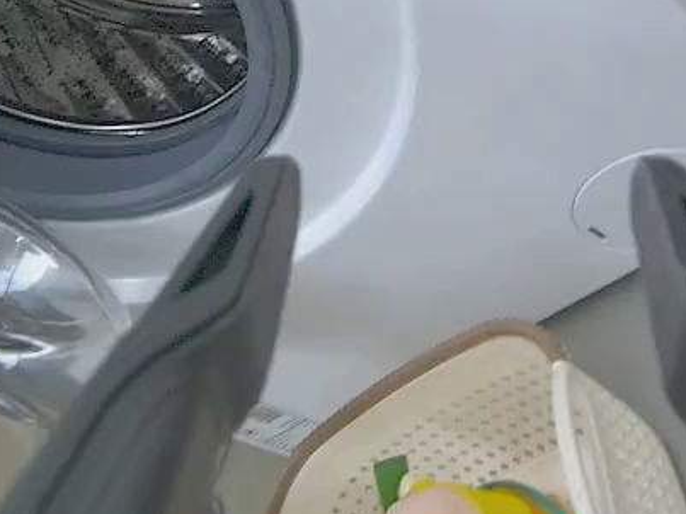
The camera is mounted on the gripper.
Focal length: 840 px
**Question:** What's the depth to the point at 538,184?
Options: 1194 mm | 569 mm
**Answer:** 569 mm

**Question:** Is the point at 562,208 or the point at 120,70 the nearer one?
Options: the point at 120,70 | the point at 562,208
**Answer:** the point at 562,208

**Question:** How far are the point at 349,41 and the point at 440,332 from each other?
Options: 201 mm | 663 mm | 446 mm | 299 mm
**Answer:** 299 mm

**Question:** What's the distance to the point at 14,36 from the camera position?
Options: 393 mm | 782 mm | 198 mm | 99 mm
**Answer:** 782 mm

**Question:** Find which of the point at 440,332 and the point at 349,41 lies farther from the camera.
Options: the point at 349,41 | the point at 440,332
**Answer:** the point at 440,332

